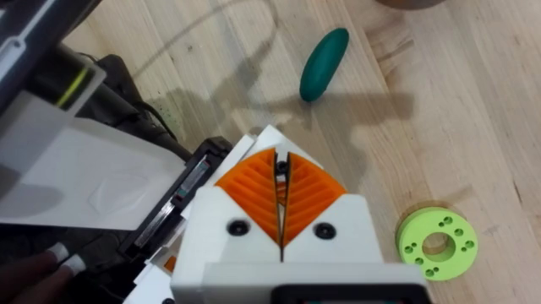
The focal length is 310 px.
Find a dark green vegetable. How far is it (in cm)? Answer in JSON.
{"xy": [324, 63], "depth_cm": 33.6}
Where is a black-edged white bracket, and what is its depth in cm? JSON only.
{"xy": [182, 201], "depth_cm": 21.4}
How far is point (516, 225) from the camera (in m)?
0.368
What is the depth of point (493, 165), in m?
0.363
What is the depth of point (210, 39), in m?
0.385
